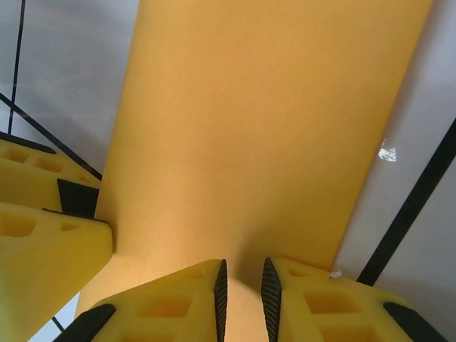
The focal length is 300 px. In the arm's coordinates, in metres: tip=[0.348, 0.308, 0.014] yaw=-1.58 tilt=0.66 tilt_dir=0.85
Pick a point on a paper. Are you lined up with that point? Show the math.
Paper: at (257, 130)
Spot straight below the gripper: (249, 273)
Offset right in the picture ≈ 0.005 m
Offset up in the picture ≈ 0.045 m
Picture right, in the arm's axes = (cos(yaw), sin(yaw)) = (cos(-1.58), sin(-1.58)) = (-0.009, -1.000)
Picture up, in the arm's axes = (-sin(yaw), cos(yaw)) = (1.000, -0.009)
Move = offset right * picture right + offset up * picture up = 0.005 * (-0.009, -1.000) + 0.045 * (1.000, -0.009) = (0.045, -0.005) m
Goal = tip + move = (0.348, 0.308) + (0.045, -0.005) = (0.393, 0.303) m
Distance to move = sqrt(0.045^2 + (-0.005)^2) = 0.045 m
Lined up (within 0.02 m)? 0.045 >= 0.02, so no
